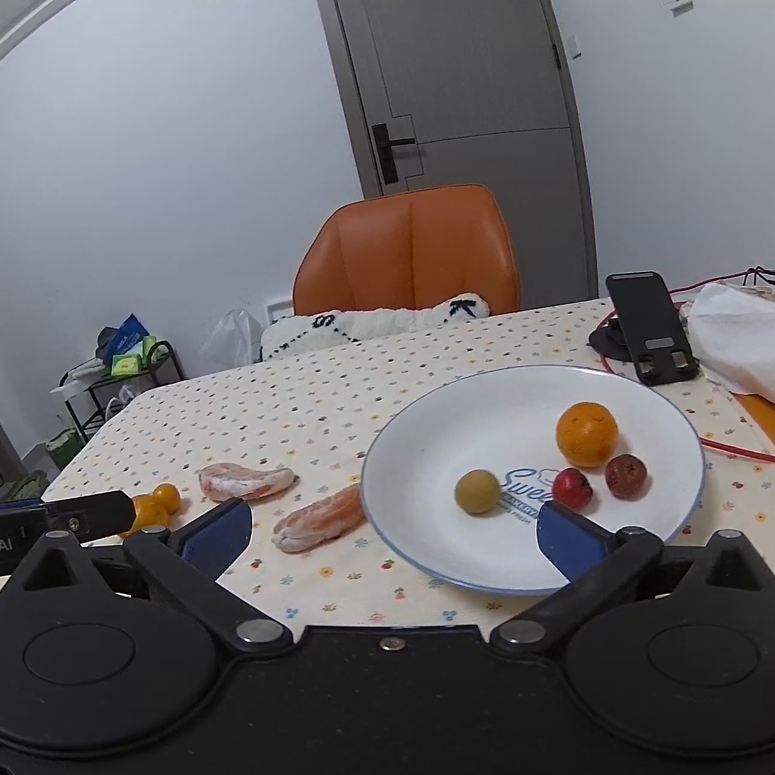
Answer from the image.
[request] What's the yellow-green round fruit at (477,490)'s width? Report lengths in centimetres.
[reply] 2.7 centimetres
[request] Give me the range from the camera to the red fruit at (570,487). Report lengths in centimetres.
[reply] 23.7 centimetres
[request] If I'm looking through this camera, how far away is the yellow-green round fruit at (477,490)? Report lengths in centimetres.
[reply] 25.5 centimetres
[request] Next, the distance between the red fruit at (570,487) and the white plate at (493,420). Report lengths in centimetres.
[reply] 10.2 centimetres
